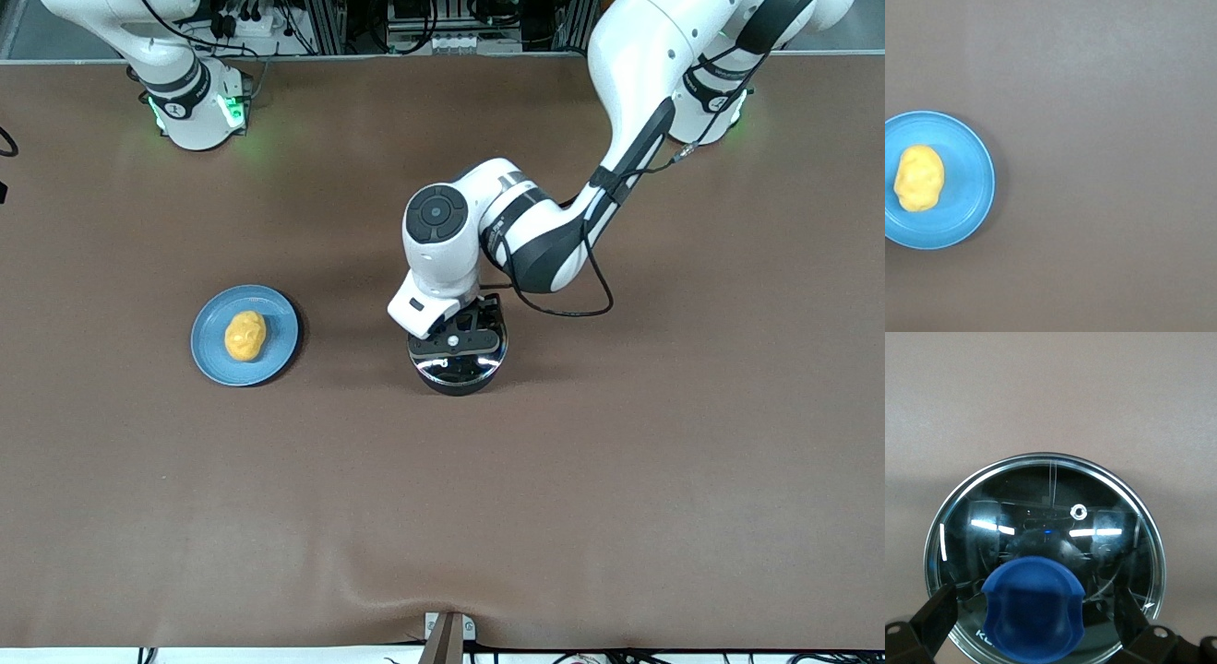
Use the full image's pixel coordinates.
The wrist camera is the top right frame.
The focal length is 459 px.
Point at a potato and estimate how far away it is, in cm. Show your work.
Pixel: (918, 179)
Edge pixels: (911, 212), (928, 147)
Apparent size = √((928 − 911)² + (212 − 147)²) = 67 px
Actual size ≈ 9.2 cm
Depth = focal length × actual size / apparent size = 459 × 9.2 / 67 = 63.0 cm
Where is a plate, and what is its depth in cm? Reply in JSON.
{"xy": [967, 211], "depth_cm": 66.4}
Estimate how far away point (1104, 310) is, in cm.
70.2
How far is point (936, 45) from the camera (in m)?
0.637
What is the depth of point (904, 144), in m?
0.654
